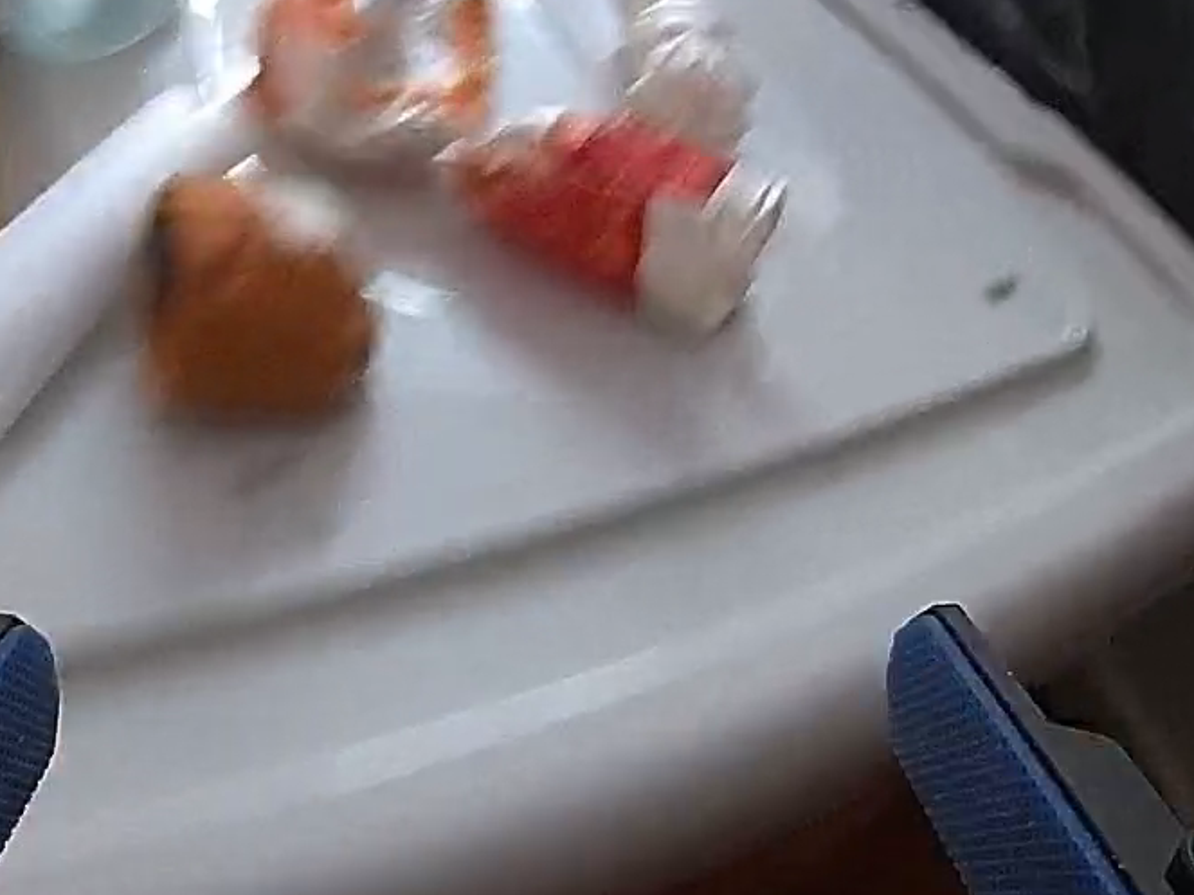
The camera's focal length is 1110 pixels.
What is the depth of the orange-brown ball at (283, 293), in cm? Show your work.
Real size ~ 4.9 cm
Endpoints: (144, 293), (370, 293)
Size in pixels = 370 - 144 = 226 px
Depth = focal length * real size / size in pixels = 1110 * 4.9 / 226 = 24.1 cm
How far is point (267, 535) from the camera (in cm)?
22.0
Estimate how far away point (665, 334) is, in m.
0.282
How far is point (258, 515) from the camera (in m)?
0.223
